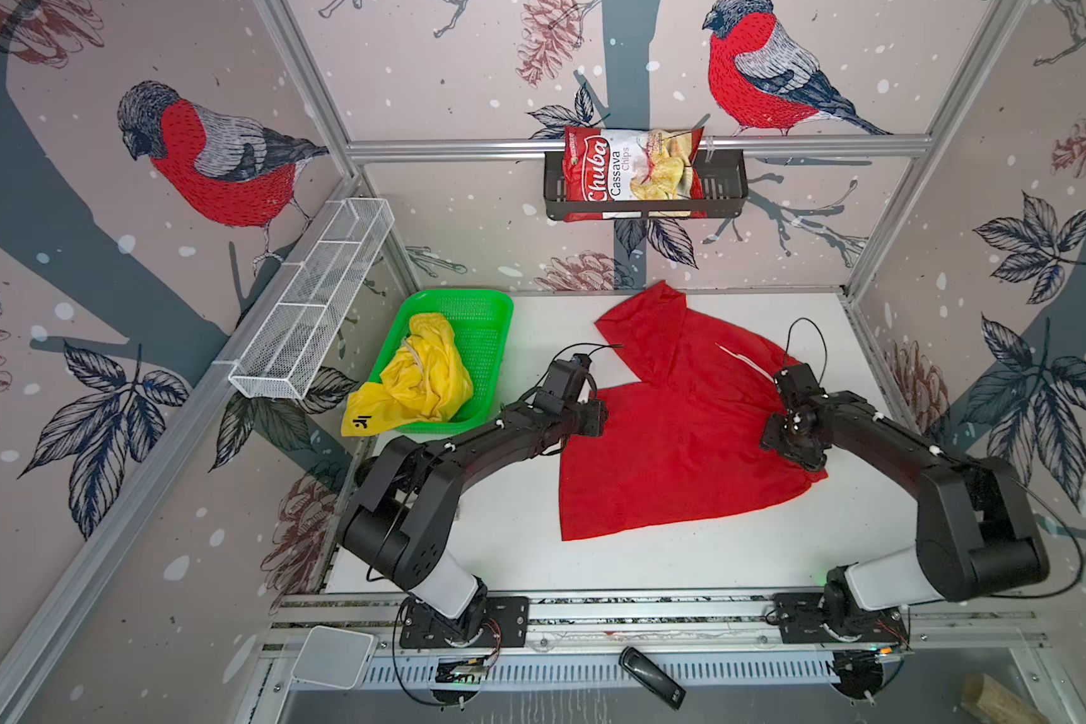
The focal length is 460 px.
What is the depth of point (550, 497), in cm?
88.7
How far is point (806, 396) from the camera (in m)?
0.734
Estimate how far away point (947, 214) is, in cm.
102.1
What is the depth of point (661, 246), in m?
1.183
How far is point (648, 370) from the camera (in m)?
1.039
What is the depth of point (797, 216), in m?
1.108
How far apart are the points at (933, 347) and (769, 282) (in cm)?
41.9
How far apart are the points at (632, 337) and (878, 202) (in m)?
0.656
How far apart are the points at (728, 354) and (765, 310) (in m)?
0.202
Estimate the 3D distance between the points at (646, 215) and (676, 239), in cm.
27.1
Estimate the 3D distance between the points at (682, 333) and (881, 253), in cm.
54.7
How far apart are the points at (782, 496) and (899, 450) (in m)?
0.407
